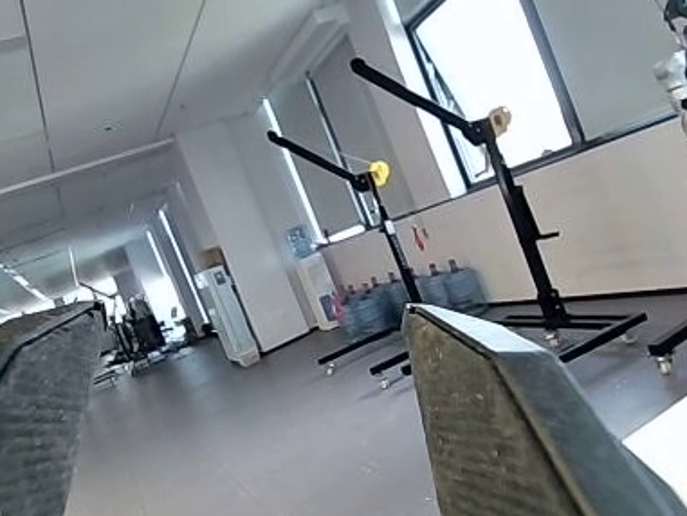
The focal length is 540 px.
<question>Depth comparison between point (668,435) and point (430,415): which is farther?</question>
<answer>Point (668,435)</answer>
<question>How far into the scene is point (489,399), counting from the camera (centimeters)?</question>
<answer>7.2cm</answer>
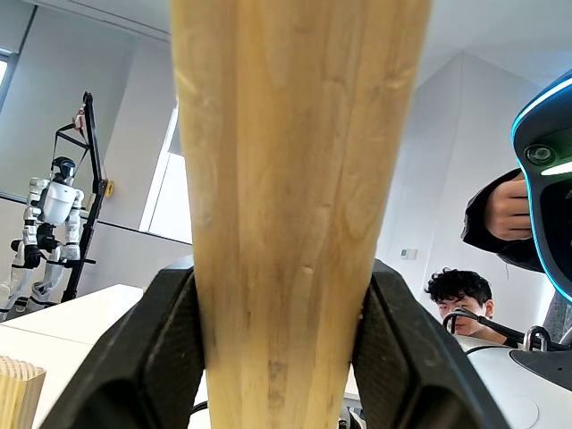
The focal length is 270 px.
<question>Depth comparison between point (311,88) and point (550,251): which is farther?</question>
<answer>Point (550,251)</answer>
<question>How far into the scene is point (361,262), counting from the camera (centimeters)?</question>
<answer>6.3cm</answer>
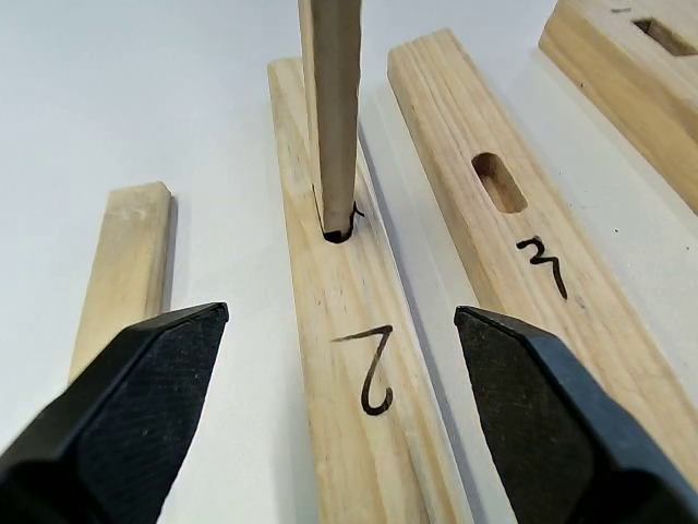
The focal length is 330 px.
<question>Depth comparison between point (502,278) and point (504,137): which is farther?</question>
<answer>Point (504,137)</answer>
<question>How far into the scene is point (116,245), counting from the camera (centimeters)?</question>
<answer>14.2cm</answer>
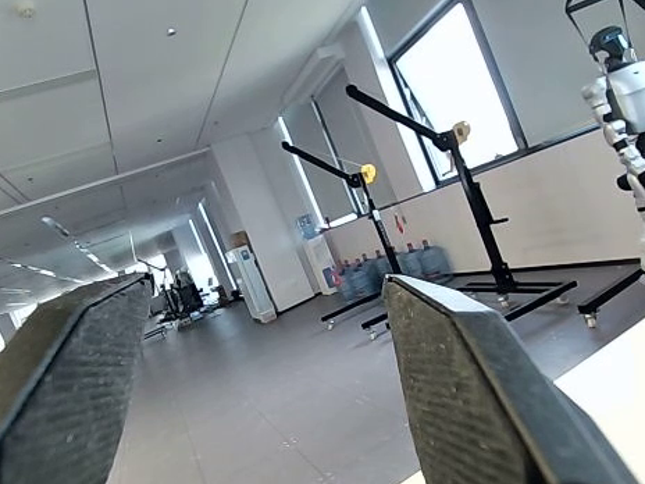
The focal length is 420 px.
<question>Depth comparison between point (620,406) and point (93,468): which is farther?</question>
<answer>Point (620,406)</answer>
<question>How far into the scene is point (114,321), counting from the camera (centimeters)?</question>
<answer>7.8cm</answer>
